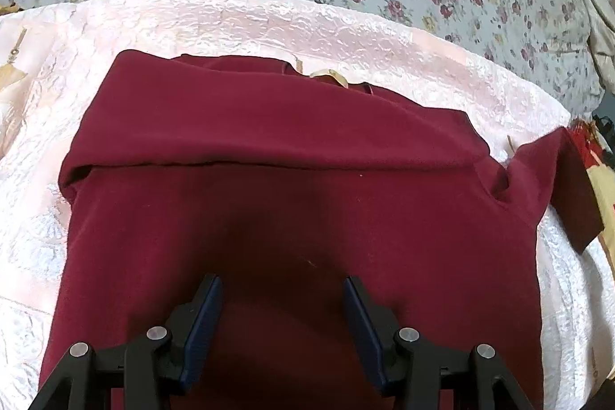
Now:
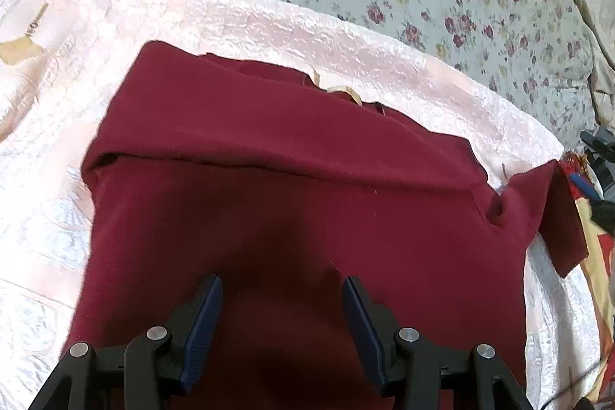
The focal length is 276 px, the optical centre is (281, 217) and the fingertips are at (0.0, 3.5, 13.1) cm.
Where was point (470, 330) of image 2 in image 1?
[480, 317]
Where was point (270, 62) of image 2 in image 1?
[248, 55]
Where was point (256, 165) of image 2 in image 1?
[228, 160]
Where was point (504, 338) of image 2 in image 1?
[517, 326]
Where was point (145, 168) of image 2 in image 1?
[118, 177]
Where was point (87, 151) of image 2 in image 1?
[61, 167]
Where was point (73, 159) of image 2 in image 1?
[53, 176]
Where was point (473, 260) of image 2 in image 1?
[475, 241]
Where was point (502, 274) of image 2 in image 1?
[511, 253]
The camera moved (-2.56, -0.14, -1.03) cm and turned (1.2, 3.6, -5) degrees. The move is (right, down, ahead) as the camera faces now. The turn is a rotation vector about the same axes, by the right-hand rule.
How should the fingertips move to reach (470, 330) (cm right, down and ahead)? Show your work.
Same point in image 1: (480, 317)
Lens distortion: too large to triangulate
Depth ≈ 14.3 cm
Right of the camera ≈ 12.8 cm
Down from the camera ≈ 7.6 cm
Offset = (right, down, depth) − fingertips = (12.8, 7.6, 14.3) − (0.0, 3.5, 13.1) = (12.8, 4.1, 1.2) cm
Is that point where the fingertips would close? no
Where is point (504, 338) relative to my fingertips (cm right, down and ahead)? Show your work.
Same point in image 1: (517, 326)
Lens distortion: too large to triangulate
Depth ≈ 13.9 cm
Right of the camera ≈ 16.5 cm
Down from the camera ≈ 9.0 cm
Offset = (right, down, depth) − fingertips = (16.5, 9.0, 13.9) − (0.0, 3.5, 13.1) = (16.5, 5.5, 0.8) cm
Is that point where the fingertips would close? no
